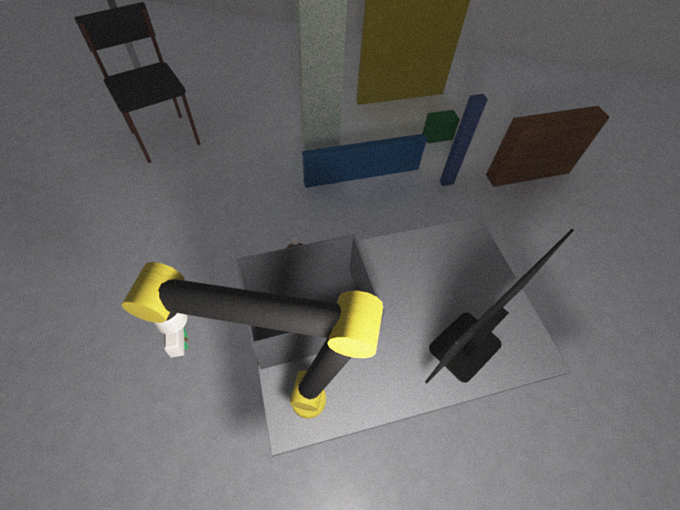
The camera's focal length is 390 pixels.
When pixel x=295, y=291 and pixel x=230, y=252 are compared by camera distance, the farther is pixel x=230, y=252.
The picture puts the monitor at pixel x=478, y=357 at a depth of 4 ft.
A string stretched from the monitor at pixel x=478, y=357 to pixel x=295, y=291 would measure 2 ft.
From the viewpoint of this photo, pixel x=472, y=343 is 4 ft away.
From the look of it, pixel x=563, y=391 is 7 ft from the camera.
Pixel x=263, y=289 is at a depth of 5 ft.
